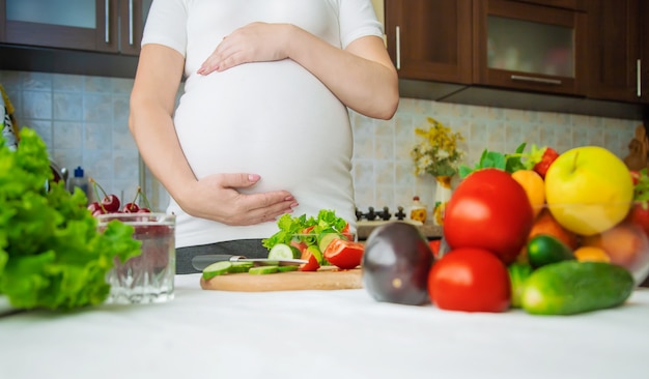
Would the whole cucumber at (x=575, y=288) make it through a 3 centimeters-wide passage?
No
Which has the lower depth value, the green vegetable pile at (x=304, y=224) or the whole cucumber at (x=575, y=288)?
The whole cucumber sits closer.
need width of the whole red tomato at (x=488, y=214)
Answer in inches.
Best guess: 3.0 inches.
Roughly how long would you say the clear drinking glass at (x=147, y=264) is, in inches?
Estimated 3.5 inches.
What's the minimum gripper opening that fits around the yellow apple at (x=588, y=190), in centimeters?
Something like 8.0 centimeters.
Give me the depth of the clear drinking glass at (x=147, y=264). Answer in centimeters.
Close to 92.9 centimeters.
